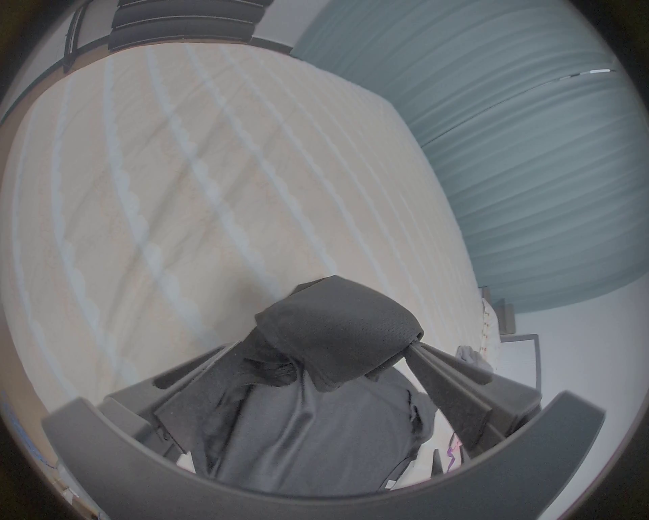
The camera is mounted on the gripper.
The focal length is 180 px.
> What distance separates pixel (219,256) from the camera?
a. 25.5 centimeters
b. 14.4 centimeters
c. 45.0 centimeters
b
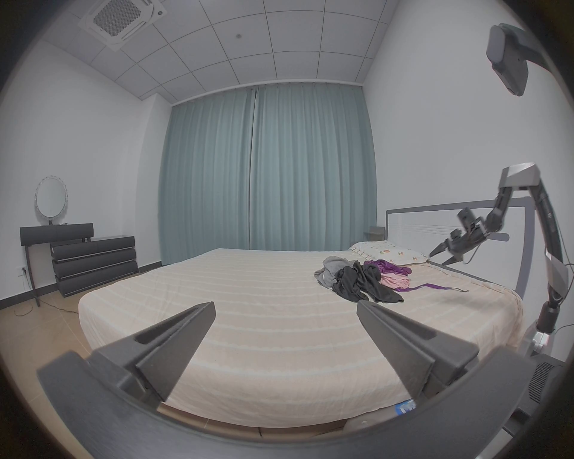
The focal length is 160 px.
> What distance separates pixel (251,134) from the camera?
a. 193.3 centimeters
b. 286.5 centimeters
a
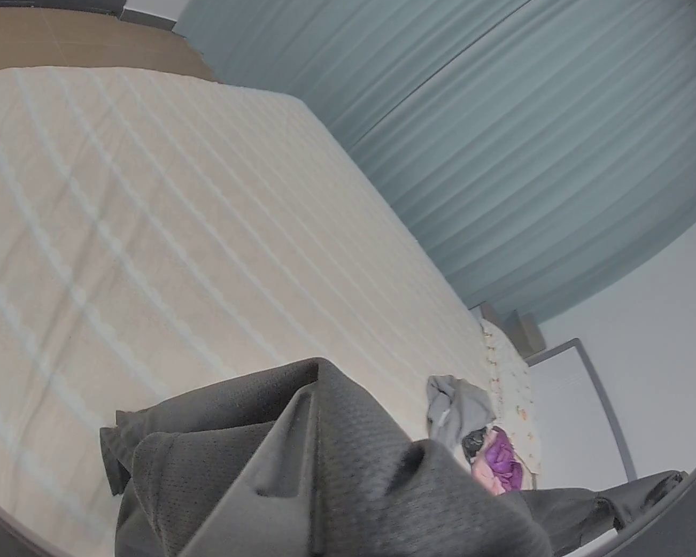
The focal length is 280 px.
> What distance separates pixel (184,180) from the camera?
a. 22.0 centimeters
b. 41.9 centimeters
b
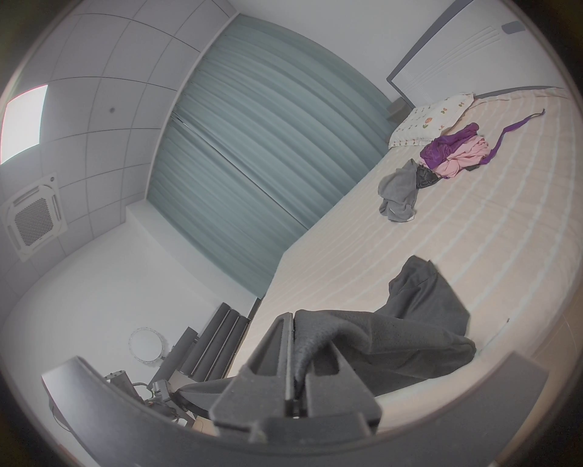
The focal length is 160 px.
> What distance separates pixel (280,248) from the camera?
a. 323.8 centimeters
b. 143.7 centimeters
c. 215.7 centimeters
c
